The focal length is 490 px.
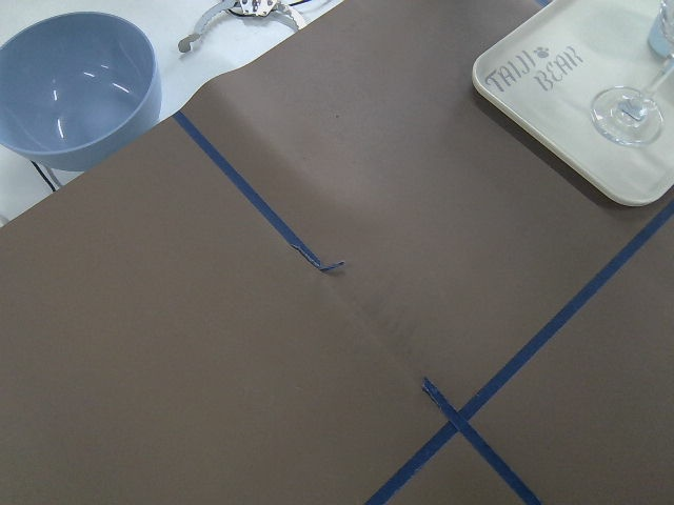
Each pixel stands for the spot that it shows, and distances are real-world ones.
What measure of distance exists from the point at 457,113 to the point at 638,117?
177 millimetres

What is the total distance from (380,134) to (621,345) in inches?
11.37

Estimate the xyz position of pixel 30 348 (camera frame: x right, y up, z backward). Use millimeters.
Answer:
(-265, -81, -421)

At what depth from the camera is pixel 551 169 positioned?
47.1 cm

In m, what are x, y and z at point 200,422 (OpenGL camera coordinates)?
(-0.110, -0.134, -0.394)

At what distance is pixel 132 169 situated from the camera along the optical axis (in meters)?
0.484

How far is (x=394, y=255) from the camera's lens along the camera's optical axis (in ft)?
1.454

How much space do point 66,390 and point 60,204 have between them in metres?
0.180

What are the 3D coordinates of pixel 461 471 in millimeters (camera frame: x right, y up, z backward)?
(95, -166, -374)

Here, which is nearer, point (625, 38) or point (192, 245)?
point (192, 245)

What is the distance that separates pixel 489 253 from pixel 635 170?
17.0 cm

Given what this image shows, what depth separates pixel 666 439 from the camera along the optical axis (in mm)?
378

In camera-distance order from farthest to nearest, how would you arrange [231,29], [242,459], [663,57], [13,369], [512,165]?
1. [231,29]
2. [663,57]
3. [512,165]
4. [13,369]
5. [242,459]

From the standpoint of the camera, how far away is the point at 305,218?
0.460 m

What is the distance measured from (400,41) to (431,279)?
0.276 metres

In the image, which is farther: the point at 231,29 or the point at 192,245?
the point at 231,29

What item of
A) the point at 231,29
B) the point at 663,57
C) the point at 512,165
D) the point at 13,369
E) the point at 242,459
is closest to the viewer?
the point at 242,459

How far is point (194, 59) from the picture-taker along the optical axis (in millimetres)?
654

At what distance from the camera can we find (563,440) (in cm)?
38.0

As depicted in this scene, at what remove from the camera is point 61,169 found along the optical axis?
1.762ft

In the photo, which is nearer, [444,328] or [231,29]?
[444,328]

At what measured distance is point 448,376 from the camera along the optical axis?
401mm

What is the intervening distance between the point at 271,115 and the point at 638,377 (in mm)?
411
